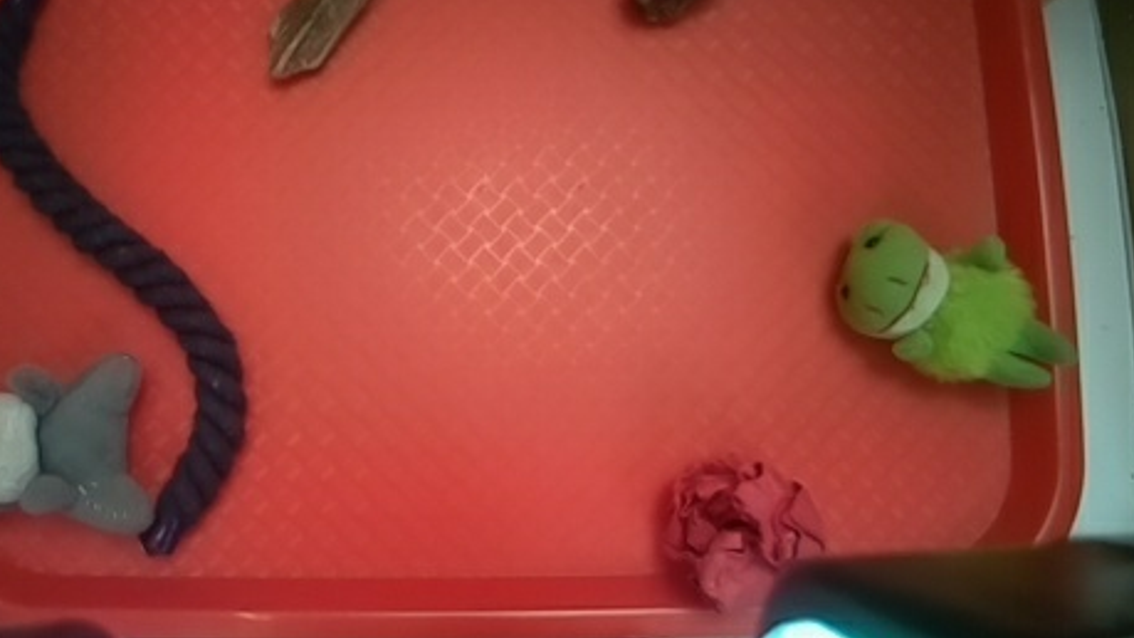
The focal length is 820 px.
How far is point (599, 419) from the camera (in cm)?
28.2
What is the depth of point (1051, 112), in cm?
28.3
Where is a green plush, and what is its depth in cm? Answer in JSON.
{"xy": [935, 307], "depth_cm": 26.3}
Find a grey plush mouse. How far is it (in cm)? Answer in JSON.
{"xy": [40, 448], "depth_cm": 24.6}
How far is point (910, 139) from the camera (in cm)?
29.2
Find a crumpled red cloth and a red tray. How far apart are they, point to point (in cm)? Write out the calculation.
Crumpled red cloth: at (739, 523), depth ≈ 26.0 cm
Red tray: at (1029, 122), depth ≈ 28.4 cm
Difference across the image ≈ 18.2 cm
Depth difference = 28.4 − 26.0 = 2.4 cm
Straight-line distance = √(difference across the image² + depth difference²) = √(18.2² + 2.4²) = 18.4 cm
